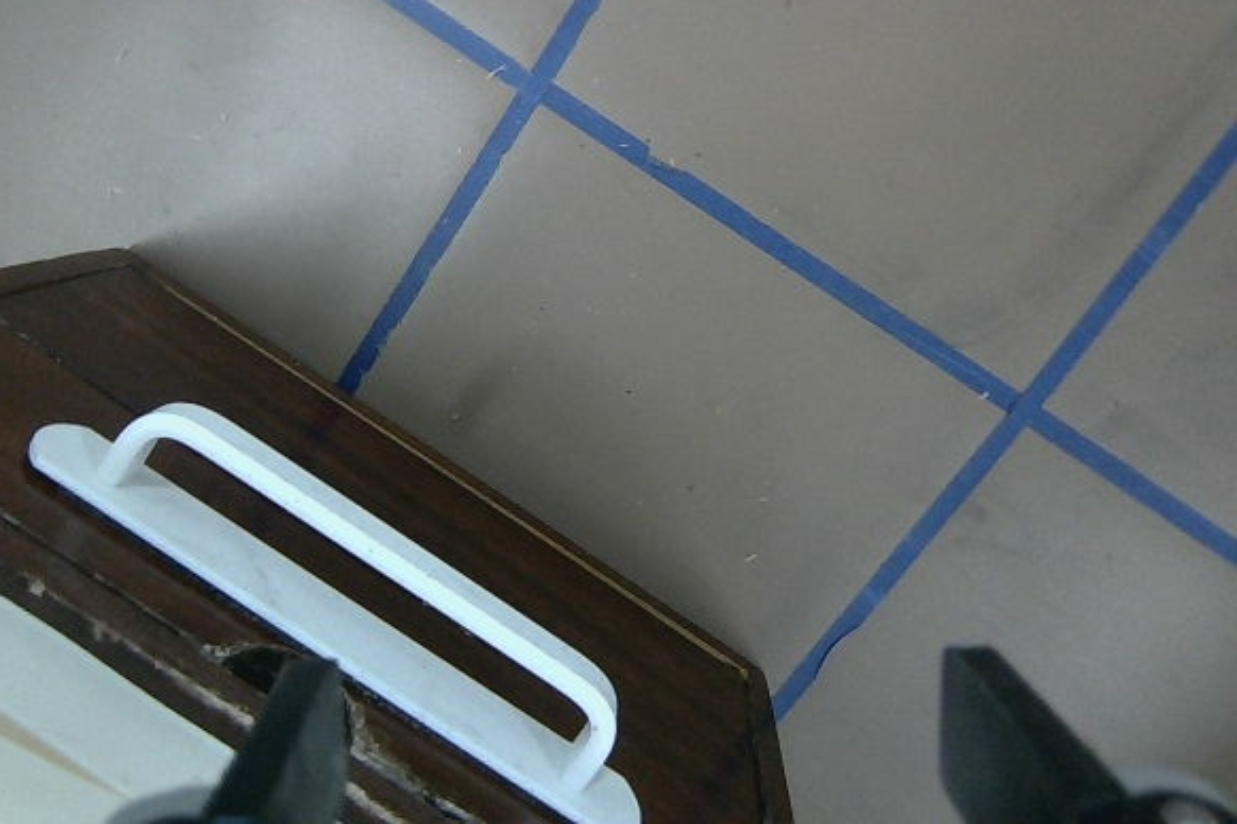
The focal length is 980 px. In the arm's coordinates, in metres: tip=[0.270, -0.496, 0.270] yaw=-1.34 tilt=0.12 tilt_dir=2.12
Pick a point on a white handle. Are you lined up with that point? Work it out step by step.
White handle: at (564, 771)
Where the gripper would land: (660, 368)
Offset right in the image ≈ -0.026 m
Offset up in the image ≈ -0.089 m
Image right, in the arm's axes = (cos(yaw), sin(yaw)) = (cos(-1.34), sin(-1.34)) = (0.229, -0.973)
Image up, in the arm's axes = (-sin(yaw), cos(yaw)) = (0.973, 0.229)
Move = offset right × image right + offset up × image up = -0.026 × (0.229, -0.973) + (-0.089) × (0.973, 0.229) = (-0.093, 0.005) m
Target = tip + move = (0.270, -0.496) + (-0.093, 0.005) = (0.177, -0.491) m
Distance to move = √((-0.093)² + 0.005²) = 0.093 m
Lined up (within 0.02 m)? 0.093 ≥ 0.02, so no
